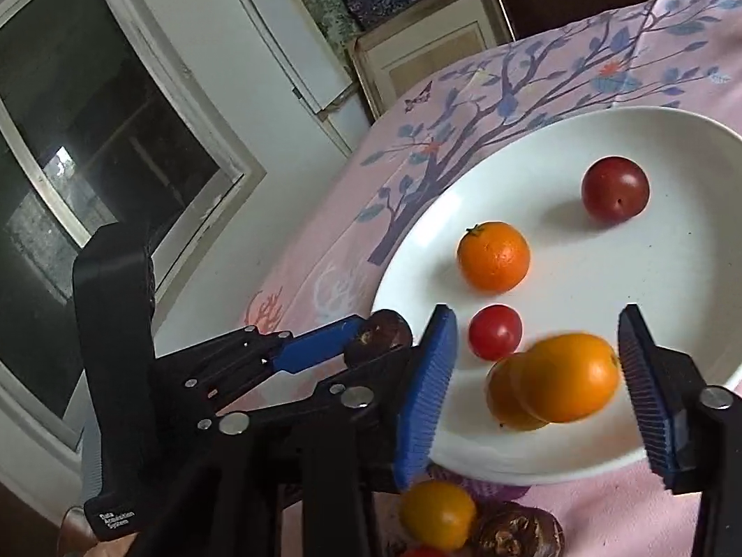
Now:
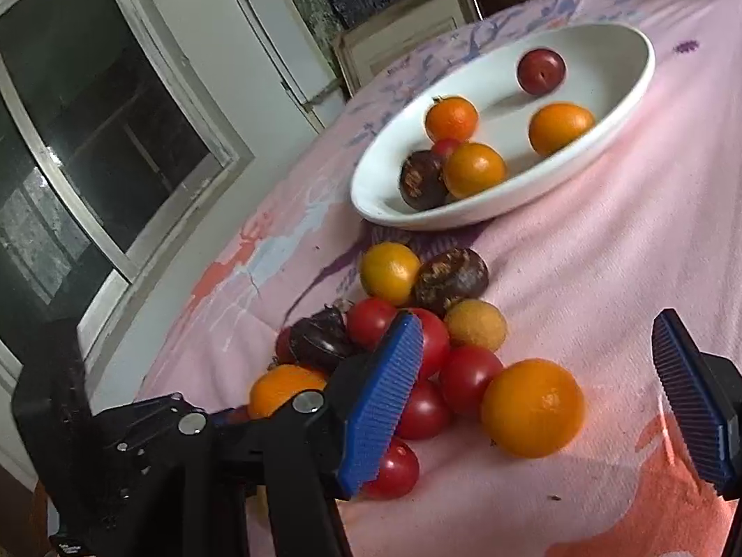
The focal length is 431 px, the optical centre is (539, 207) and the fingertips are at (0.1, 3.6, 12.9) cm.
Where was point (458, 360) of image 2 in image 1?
out of view
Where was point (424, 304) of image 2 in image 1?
out of view
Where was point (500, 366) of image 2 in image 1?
out of view
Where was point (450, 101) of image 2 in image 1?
[491, 232]
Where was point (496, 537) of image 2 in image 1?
out of view
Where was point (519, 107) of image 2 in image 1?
[586, 235]
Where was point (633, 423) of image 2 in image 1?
out of view
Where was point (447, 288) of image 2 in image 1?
out of view
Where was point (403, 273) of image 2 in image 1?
[454, 520]
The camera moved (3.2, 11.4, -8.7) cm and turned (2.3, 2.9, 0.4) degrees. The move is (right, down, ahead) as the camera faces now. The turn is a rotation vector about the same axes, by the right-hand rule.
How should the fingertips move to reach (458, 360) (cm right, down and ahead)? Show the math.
In image 1: out of view, so can't triangulate
Estimated depth ≈ 16.1 cm
Right of the camera ≈ -3.2 cm
Down from the camera ≈ 6.0 cm
Offset = (right, down, depth) - fingertips = (-3.2, 6.0, 16.1) - (0.1, 3.6, 12.9) = (-3.3, 2.4, 3.2) cm
Would closing now pinch that exact spot? no
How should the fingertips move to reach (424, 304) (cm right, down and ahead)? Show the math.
In image 1: out of view, so can't triangulate
Estimated depth ≈ 21.0 cm
Right of the camera ≈ -5.8 cm
Down from the camera ≈ 4.9 cm
Offset = (right, down, depth) - fingertips = (-5.8, 4.9, 21.0) - (0.1, 3.6, 12.9) = (-5.9, 1.3, 8.1) cm
Would closing now pinch that exact spot? no
